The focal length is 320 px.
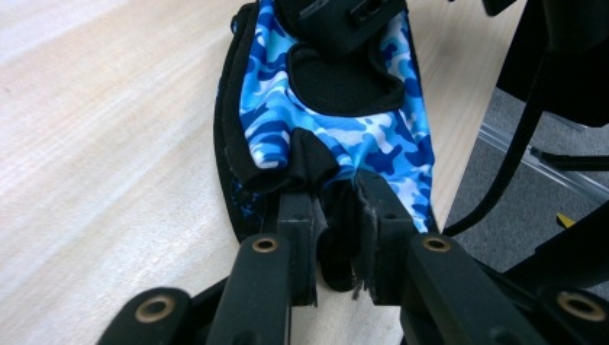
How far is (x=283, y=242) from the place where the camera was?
0.223 feet

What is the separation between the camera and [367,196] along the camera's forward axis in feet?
0.265

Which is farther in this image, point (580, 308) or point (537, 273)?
point (537, 273)

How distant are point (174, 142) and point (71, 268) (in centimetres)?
5.5

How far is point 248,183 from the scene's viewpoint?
81 millimetres

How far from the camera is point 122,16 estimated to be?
157 millimetres

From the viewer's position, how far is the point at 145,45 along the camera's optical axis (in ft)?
0.495

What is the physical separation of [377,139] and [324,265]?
4.1 cm

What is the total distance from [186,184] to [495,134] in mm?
1201

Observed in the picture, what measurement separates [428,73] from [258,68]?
12.4 cm

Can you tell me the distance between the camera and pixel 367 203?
0.079m

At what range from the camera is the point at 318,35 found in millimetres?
103

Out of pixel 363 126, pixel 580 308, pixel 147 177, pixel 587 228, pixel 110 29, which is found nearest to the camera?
pixel 580 308

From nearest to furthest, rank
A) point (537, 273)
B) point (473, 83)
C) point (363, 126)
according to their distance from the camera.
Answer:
point (363, 126)
point (473, 83)
point (537, 273)

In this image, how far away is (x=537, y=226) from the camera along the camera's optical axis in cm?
96.8

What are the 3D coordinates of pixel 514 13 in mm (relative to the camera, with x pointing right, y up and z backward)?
(159, 121, -236)

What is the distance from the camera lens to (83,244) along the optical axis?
0.335ft

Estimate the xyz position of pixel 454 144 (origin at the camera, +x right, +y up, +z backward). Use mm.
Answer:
(75, 14, -156)

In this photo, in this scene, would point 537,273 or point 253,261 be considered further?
point 537,273

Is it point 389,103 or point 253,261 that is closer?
point 253,261

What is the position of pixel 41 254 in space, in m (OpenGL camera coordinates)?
(-0.083, -0.026, -0.099)

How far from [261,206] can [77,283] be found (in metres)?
0.062

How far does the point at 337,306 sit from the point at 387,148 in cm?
5.5
